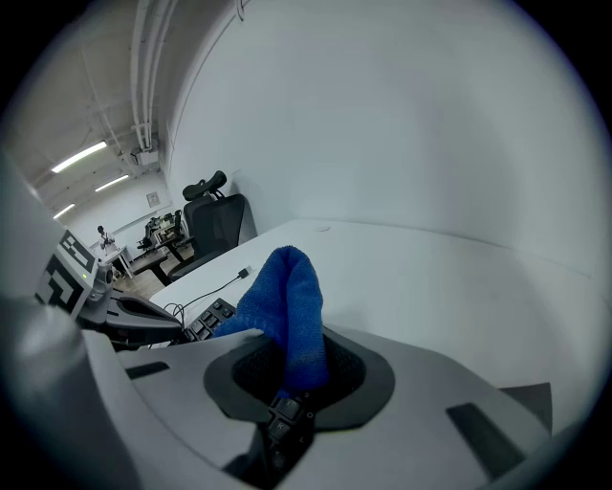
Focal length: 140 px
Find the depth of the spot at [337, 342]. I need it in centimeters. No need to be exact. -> Roughly 7 cm
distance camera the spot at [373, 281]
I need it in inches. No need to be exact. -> Roughly 9 in
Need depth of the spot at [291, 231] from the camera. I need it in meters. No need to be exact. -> Roughly 0.51 m
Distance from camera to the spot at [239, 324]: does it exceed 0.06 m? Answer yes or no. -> Yes
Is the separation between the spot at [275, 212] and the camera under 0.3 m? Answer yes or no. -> No
